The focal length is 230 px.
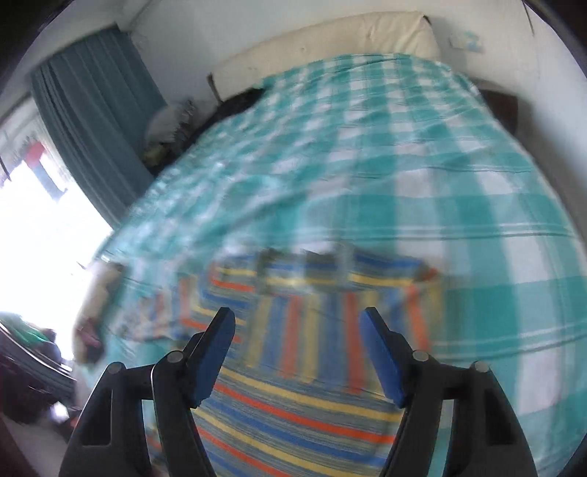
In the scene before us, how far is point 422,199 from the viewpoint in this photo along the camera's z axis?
1.081ft

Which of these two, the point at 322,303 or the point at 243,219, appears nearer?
the point at 322,303

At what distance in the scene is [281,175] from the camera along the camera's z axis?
560 millimetres

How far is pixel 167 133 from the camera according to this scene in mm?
1666

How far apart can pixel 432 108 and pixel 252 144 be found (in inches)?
28.53

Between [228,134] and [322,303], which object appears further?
[228,134]

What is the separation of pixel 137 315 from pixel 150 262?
0.165m

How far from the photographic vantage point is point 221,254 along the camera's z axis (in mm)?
439

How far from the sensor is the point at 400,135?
1.718 feet

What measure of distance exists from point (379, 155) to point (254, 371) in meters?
0.498

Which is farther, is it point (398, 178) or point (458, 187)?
point (398, 178)

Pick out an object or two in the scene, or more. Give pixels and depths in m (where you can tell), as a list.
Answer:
- folded sleeve (330, 330): 0.263 m
- teal curtain (95, 120)

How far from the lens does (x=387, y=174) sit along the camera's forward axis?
397mm

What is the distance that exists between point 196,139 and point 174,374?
1.939 meters

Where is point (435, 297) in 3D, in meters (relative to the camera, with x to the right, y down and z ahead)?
(0.168, 0.054, 0.231)

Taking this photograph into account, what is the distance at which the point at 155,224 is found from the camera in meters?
0.695

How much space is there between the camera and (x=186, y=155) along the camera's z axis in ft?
4.227

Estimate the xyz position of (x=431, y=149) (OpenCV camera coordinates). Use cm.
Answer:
(31.4, -23.8, 41.5)
